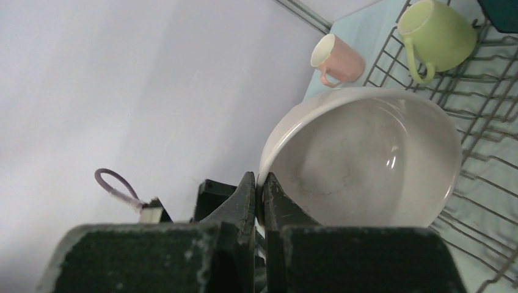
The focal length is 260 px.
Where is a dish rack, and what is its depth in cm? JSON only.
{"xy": [473, 91], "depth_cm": 39.3}
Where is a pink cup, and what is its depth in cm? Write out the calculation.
Location: (337, 60)
Edges: (316, 44), (353, 81)
Apparent span = sqrt((353 - 316)**2 + (81 - 44)**2) = 52 px
Real span ~ 12.6 cm
Depth = focal length * real span / apparent span = 260 * 12.6 / 52 = 63.0 cm
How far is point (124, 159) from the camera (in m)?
0.70
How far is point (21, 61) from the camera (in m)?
0.59
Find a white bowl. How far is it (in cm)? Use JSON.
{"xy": [362, 155], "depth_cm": 17.6}
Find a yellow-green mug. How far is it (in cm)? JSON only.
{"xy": [437, 33], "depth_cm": 38.7}
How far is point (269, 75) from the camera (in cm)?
83.2
